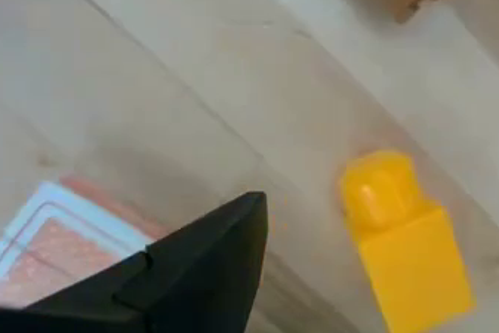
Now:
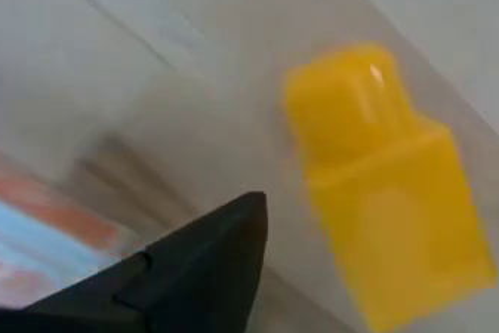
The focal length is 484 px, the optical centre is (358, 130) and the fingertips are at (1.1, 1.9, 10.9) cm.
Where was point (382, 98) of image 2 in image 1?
[403, 186]
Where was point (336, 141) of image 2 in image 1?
[374, 214]
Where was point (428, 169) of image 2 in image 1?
[434, 236]
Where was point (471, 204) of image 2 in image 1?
[461, 259]
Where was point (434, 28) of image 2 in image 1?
[438, 137]
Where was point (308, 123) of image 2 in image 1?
[355, 201]
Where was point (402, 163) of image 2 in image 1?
[419, 233]
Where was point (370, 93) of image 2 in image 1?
[396, 183]
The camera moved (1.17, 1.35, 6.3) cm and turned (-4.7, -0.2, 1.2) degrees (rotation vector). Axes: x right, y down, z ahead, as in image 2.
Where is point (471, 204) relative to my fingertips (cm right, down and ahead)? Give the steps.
Same point in image 1: (461, 259)
Lens distortion: small
With the camera's turn undone = (461, 259) rotated by (4.7, 0.2, -1.2) degrees = (463, 215)
Disparity in y = 215 - 204 = 11 px
Pixels from centre = 215 - 130 = 85 px
Depth = (focal length × move down - pixels from centre × move ahead) / disparity = (484 × 1.35 - 85 × 6.3) / 11 = (653.4 - 535.5) / 11 = 117.9 / 11 = 10.7 cm
Right of the camera = (x - centre x) × depth / focal length = (471 - 358) × 10.7 / 484 = 2.5 cm
Down from the camera = (y - centre y) × depth / focal length = (204 - 130) × 10.7 / 484 = 1.6 cm
Offset = (right, down, depth) - fingertips = (2.5, 1.6, 10.7) - (1.1, 1.9, 10.9) = (1.4, -0.3, -0.2) cm
Would the fingertips close on that exact spot? yes
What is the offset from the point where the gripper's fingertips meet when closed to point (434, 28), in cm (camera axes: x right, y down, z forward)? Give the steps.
Same point in image 1: (438, 137)
Lens distortion: small
With the camera's turn undone = (438, 137) rotated by (4.7, 0.2, -1.2) degrees = (440, 96)
Disparity in y = 96 - 28 = 68 px
Pixels from centre = 96 - 130 = -34 px
Depth = (focal length × move down - pixels from centre × move ahead) / disparity = (484 × 1.35 - (-34) × 6.3) / 68 = (653.4 - (-214.2)) / 68 = 867.6 / 68 = 12.8 cm
Right of the camera = (x - centre x) × depth / focal length = (434 - 358) × 12.8 / 484 = 2.0 cm
Down from the camera = (y - centre y) × depth / focal length = (28 - 130) × 12.8 / 484 = -2.7 cm
Offset = (right, down, depth) - fingertips = (2.0, -2.7, 12.8) - (1.1, 1.9, 10.9) = (0.9, -4.6, 1.9) cm
Would the fingertips close on that exact spot? no
